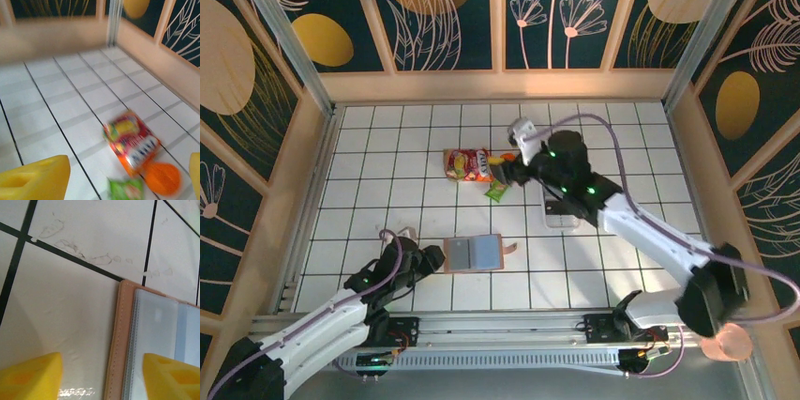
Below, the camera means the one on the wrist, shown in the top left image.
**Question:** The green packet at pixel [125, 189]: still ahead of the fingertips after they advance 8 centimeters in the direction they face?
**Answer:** yes

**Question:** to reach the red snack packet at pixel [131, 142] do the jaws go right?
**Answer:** yes

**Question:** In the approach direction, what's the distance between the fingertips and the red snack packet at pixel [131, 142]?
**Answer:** Along where the gripper points, the separation between its tips and the red snack packet at pixel [131, 142] is 228 millimeters.

